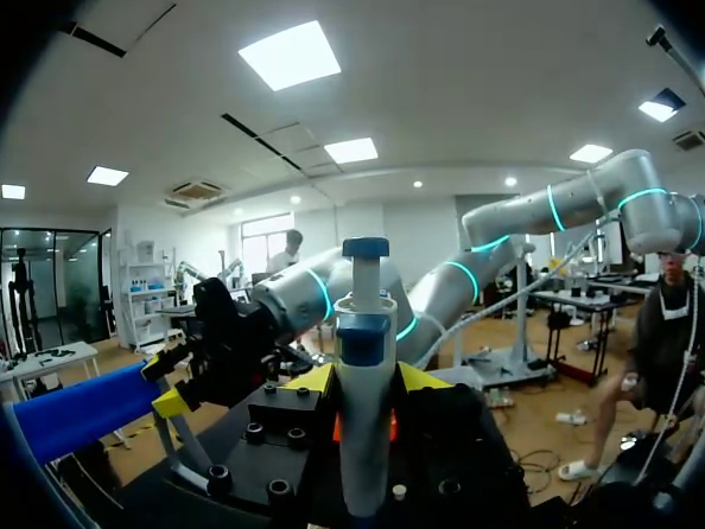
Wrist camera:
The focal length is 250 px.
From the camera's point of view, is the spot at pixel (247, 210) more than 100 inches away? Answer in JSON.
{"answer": true}
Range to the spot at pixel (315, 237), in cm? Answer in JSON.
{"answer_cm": 552.0}
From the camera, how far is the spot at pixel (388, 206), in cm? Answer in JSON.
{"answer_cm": 523.3}
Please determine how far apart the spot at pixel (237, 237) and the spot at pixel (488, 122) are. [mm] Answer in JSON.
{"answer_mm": 5762}
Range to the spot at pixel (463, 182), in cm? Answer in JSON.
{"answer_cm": 412.6}
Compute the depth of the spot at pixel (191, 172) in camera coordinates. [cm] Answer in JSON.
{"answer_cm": 281.0}
